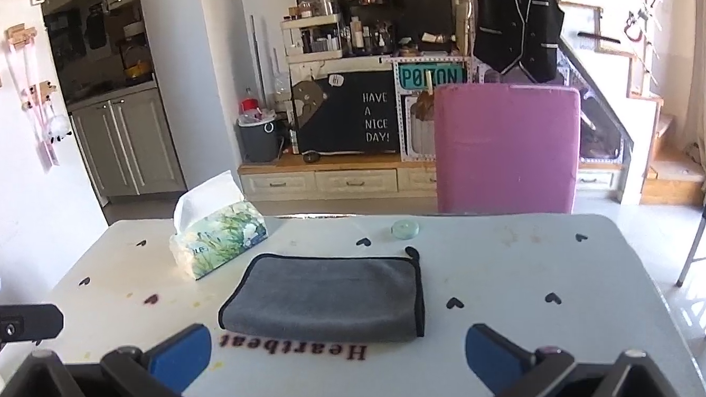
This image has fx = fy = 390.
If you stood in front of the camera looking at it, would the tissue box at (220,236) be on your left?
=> no
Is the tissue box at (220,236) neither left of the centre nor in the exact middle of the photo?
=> no
